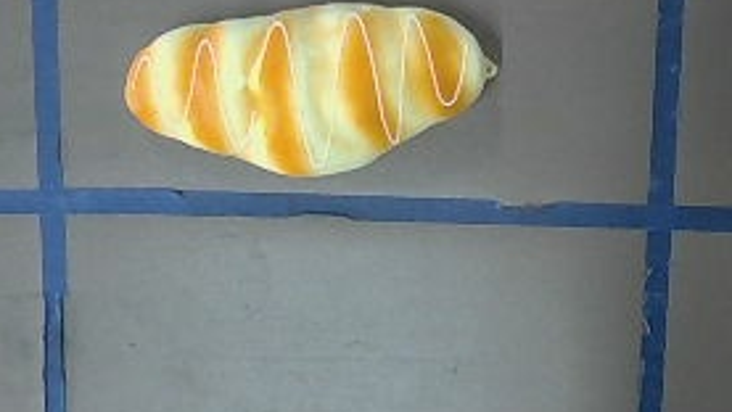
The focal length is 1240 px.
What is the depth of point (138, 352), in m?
0.500
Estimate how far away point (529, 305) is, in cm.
49.2
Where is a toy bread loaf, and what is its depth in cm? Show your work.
Pixel: (307, 88)
Edges: (138, 118), (491, 63)
Span in pixels = sqrt((491 - 138)**2 + (118 - 63)**2) = 357 px
True span ~ 13.3 cm
Distance from the camera = focal length * true span / span in pixels = 1240 * 13.3 / 357 = 46.2 cm
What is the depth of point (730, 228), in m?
0.485
